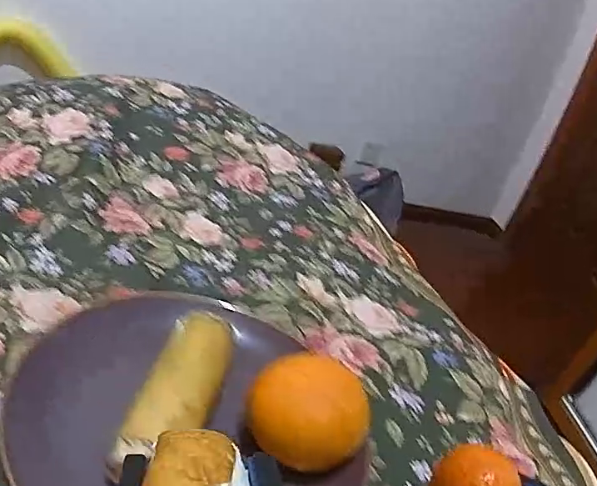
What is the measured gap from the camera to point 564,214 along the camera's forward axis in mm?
2037

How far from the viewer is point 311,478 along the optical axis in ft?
0.820

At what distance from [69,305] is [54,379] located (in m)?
0.091

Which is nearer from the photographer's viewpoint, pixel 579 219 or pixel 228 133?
pixel 228 133

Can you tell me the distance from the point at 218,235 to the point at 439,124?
5.473 ft

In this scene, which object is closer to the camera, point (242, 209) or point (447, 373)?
point (447, 373)

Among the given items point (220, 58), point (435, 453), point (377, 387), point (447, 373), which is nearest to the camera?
point (435, 453)

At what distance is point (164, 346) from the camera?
0.265 meters

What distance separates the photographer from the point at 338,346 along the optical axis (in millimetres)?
369

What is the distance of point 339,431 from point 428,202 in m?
2.052

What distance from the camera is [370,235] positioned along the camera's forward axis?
59.6cm

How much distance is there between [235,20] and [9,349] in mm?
1346

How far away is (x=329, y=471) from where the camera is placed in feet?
0.830

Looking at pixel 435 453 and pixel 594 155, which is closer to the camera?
pixel 435 453

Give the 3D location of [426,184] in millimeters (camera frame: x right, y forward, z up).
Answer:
(544, 2121, 257)

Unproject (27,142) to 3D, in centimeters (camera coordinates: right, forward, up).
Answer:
(-27.6, 47.9, 11.6)

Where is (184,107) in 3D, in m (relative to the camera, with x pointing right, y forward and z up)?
(-0.138, 0.630, 0.176)

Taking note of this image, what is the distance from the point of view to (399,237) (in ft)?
6.636

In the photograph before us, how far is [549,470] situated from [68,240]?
434mm

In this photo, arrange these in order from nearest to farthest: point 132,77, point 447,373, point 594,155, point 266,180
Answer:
point 447,373 < point 266,180 < point 132,77 < point 594,155

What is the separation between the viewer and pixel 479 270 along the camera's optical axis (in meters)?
2.094

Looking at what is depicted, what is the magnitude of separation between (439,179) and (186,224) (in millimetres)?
1825

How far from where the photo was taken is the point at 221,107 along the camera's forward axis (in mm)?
672
